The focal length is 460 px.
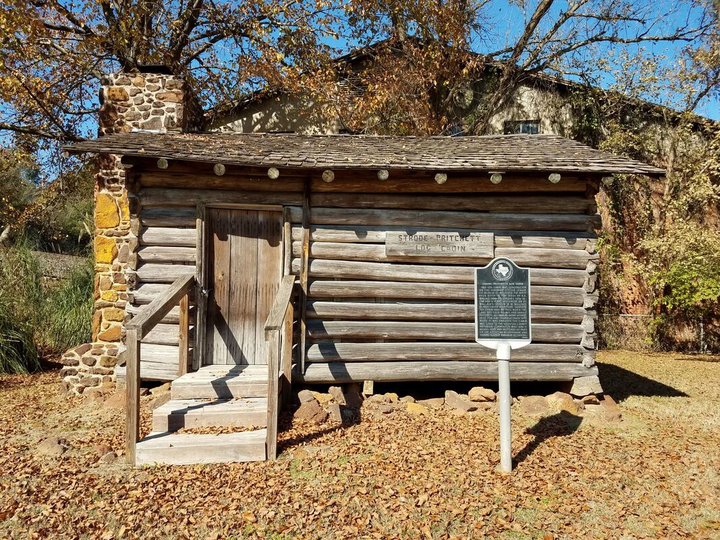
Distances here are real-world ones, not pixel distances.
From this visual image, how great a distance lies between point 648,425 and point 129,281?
7.63m

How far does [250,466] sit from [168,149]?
4.52 metres

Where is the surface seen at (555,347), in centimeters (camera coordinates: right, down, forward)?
(302, 120, 708)

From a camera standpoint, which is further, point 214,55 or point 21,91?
point 214,55

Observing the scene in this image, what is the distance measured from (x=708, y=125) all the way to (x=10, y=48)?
60.7 feet

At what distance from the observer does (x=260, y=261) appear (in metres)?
6.96

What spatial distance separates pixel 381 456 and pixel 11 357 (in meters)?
7.59

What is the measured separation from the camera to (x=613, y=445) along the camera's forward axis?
5.48 metres

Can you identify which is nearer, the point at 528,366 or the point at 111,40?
the point at 528,366

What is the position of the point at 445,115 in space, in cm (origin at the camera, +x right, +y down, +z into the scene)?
(277, -505, 1496)

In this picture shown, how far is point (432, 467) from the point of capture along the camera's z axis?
471cm

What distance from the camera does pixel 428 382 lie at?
7973mm

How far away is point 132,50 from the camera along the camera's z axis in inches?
447

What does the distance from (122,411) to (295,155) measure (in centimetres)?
436

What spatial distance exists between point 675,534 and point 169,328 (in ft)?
20.7

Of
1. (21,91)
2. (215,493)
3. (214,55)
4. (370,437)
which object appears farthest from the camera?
(214,55)

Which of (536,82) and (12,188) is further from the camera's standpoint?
(12,188)

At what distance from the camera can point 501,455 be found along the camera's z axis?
4.71 meters

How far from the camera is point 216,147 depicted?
7094mm

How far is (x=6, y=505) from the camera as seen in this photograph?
12.7 ft

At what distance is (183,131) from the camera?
8.45 metres

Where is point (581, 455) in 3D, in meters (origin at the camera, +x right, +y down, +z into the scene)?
(2.48, 2.08, 5.13)

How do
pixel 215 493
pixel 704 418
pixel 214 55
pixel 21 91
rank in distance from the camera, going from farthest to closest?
pixel 214 55, pixel 21 91, pixel 704 418, pixel 215 493
